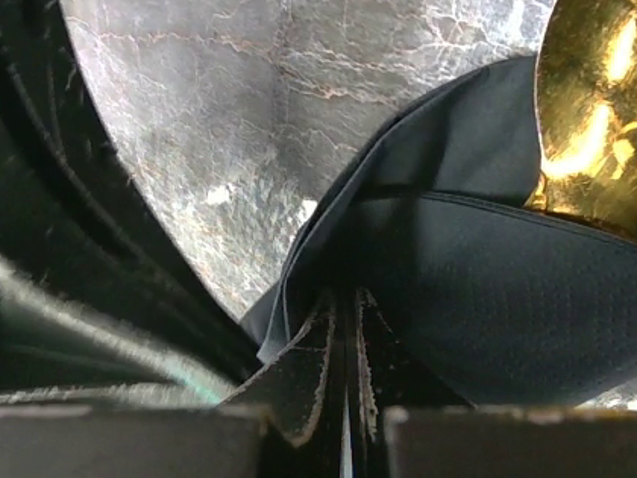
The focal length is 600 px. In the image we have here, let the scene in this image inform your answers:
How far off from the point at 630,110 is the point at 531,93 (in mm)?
16

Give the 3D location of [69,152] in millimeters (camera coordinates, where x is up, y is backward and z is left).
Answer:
(17, -116, 48)

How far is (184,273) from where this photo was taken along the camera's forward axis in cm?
13.6

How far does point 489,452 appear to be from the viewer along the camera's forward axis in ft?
0.107

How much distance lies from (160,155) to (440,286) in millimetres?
120

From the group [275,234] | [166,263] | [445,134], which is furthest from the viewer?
[275,234]

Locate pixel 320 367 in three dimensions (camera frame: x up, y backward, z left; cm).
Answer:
(-2.0, -9.4, -0.1)

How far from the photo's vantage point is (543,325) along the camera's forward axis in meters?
0.103

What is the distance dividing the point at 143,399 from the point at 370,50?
9.0cm

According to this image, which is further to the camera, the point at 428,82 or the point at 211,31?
the point at 211,31

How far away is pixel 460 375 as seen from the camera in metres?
0.122

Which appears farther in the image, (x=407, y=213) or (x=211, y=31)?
(x=211, y=31)

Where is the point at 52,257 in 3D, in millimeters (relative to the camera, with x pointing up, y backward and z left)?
(-3, -108, 47)

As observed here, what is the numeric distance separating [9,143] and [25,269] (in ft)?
0.070

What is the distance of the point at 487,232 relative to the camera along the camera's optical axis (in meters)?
0.104

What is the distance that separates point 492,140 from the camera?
100 millimetres

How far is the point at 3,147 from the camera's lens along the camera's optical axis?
0.101 meters

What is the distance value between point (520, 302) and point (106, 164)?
3.43 inches

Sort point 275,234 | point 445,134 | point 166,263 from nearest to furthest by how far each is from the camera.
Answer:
point 445,134 < point 166,263 < point 275,234

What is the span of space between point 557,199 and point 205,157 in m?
0.113

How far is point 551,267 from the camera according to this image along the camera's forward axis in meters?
0.097

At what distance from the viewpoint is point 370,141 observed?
123 mm

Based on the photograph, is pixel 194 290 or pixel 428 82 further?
pixel 194 290
